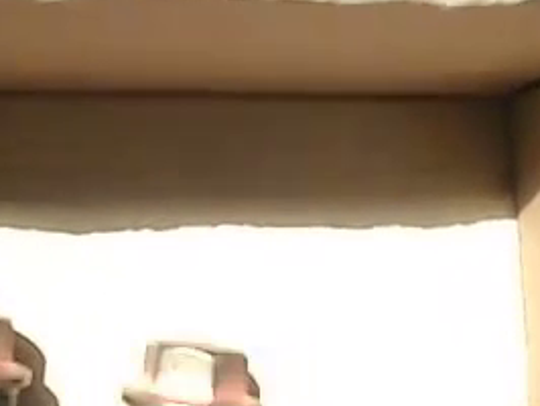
Would you say the surface at (x=285, y=382) sits under 30 centimeters away from the camera? Answer yes or no.

yes

From where this photo was taken, how far away is the surface at (x=143, y=21)? Report lengths in cm.

10.5

Work out how far the surface at (x=106, y=246) is from the camera's viewpoint. Report lengths in cm.

13.9

Need to know the nearer one: the cardboard box at (x=104, y=37) or the surface at (x=427, y=390).

cardboard box at (x=104, y=37)

Determine whether the surface at (x=256, y=82) is positioned at a distance of less than 10 centimeters from the camera. Answer yes or no.

no

Please tell me the depth of the surface at (x=214, y=151) as seen from the camera. Report lengths in cm.

14.3

Camera-to-surface at (x=445, y=212) range? Report lengths in cm.

15.0

